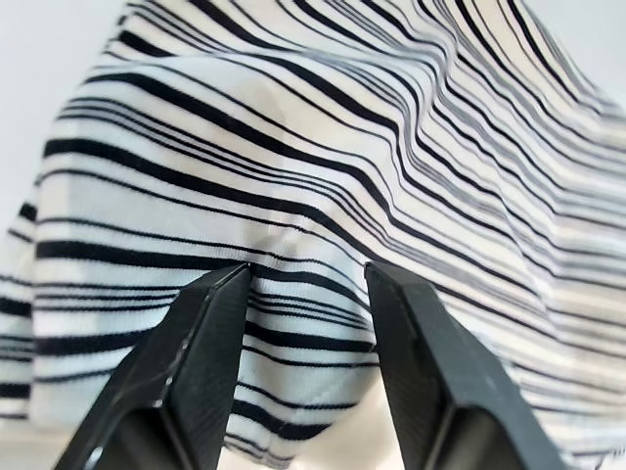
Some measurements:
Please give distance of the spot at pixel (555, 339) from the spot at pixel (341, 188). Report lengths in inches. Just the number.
6.6

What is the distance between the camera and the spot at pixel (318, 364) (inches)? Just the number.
3.8

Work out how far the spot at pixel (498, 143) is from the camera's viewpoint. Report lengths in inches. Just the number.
6.9

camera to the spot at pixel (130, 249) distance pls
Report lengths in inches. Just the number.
3.2

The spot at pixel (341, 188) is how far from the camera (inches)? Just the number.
4.3

